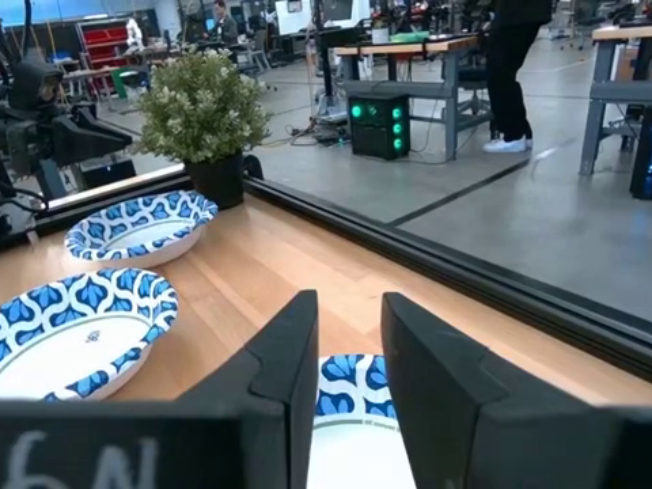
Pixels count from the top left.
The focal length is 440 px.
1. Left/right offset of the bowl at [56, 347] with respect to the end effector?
0.222 meters left
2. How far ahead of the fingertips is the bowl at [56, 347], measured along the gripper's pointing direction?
Roughly 0.222 meters
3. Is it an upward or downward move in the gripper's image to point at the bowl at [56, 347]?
Down
